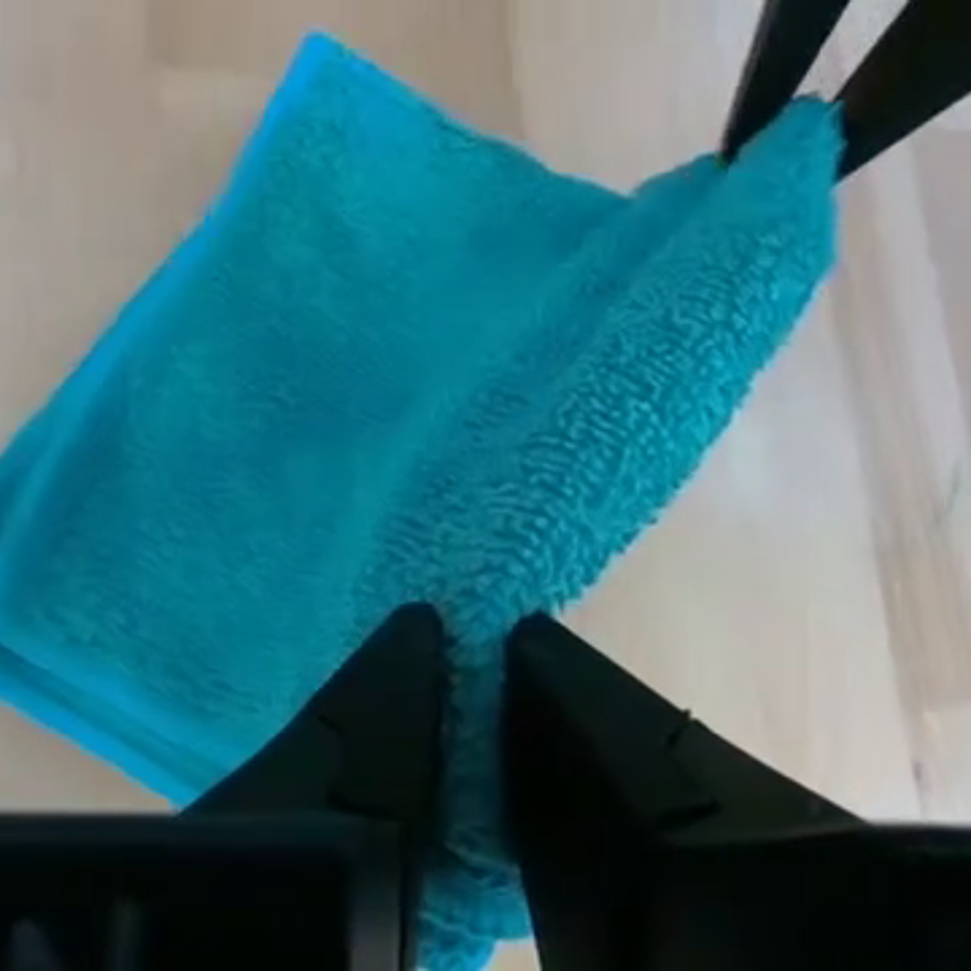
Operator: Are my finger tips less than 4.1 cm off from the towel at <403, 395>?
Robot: No
